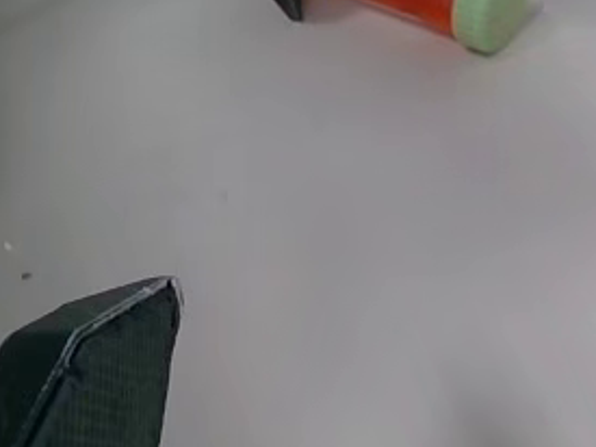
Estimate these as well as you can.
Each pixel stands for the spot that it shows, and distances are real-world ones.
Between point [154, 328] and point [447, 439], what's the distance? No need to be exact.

0.12 metres

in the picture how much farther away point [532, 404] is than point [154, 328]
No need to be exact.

0.11 metres

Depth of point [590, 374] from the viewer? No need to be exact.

0.21 metres

